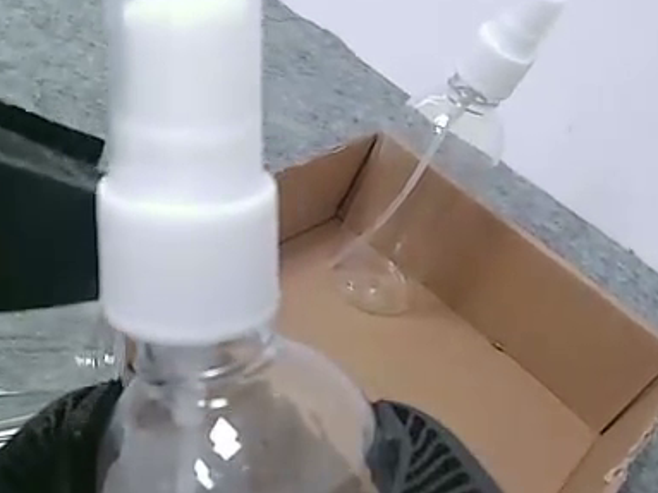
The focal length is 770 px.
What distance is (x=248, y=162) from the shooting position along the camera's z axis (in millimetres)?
93

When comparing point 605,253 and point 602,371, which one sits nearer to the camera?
point 602,371

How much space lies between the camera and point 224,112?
0.09 meters

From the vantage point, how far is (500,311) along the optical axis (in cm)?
35.3

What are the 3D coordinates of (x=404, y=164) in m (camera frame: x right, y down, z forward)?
(0.031, -0.034, 0.325)

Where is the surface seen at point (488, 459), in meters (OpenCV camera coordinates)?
(0.061, 0.082, 0.306)

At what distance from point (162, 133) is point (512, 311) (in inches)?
11.18

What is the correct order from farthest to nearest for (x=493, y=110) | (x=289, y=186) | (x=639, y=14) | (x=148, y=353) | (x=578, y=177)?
(x=578, y=177) > (x=639, y=14) > (x=289, y=186) > (x=493, y=110) > (x=148, y=353)

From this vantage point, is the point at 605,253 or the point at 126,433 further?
the point at 605,253

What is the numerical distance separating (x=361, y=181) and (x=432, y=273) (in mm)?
53

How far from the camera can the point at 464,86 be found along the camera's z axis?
282 mm

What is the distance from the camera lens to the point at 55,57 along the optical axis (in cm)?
39.4

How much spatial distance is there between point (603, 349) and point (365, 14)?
0.29 metres

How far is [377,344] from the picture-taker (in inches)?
12.97

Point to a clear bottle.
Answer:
[210,490]

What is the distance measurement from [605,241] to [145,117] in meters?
0.43

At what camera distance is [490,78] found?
0.28 m

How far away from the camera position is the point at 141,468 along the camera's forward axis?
4.14 inches
